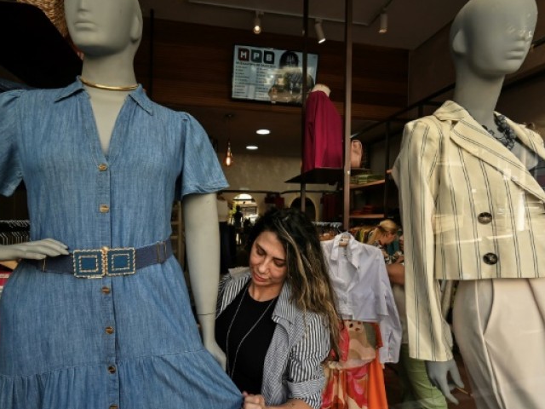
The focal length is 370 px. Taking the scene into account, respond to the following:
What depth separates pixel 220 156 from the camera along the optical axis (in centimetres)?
511

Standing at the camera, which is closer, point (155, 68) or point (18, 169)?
point (18, 169)

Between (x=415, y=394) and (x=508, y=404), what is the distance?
969 millimetres

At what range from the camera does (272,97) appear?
4.38 metres

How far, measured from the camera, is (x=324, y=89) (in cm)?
293

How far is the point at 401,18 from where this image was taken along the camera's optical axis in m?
2.99

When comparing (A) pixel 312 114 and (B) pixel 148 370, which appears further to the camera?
(A) pixel 312 114

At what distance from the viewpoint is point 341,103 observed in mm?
4508

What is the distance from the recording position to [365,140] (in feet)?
14.4

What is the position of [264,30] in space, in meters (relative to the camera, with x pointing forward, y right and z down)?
(4.15, -0.09, -1.94)

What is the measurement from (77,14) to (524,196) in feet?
4.39

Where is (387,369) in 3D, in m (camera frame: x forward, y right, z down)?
(2.17, 0.68, 0.97)

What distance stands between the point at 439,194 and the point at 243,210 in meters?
3.58

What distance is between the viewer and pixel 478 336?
3.55 feet

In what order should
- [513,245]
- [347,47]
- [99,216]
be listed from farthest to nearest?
[347,47] > [513,245] > [99,216]

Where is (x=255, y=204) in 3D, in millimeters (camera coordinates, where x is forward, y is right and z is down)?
(5219, -250, -5)

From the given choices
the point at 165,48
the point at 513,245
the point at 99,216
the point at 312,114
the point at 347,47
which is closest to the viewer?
the point at 99,216

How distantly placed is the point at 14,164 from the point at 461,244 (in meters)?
1.27

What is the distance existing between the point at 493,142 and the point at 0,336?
1465 millimetres

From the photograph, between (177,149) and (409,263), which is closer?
(177,149)

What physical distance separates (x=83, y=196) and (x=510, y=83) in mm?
1372

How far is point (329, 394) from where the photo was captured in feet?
6.61

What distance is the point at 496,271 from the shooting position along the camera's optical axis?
1.08 meters
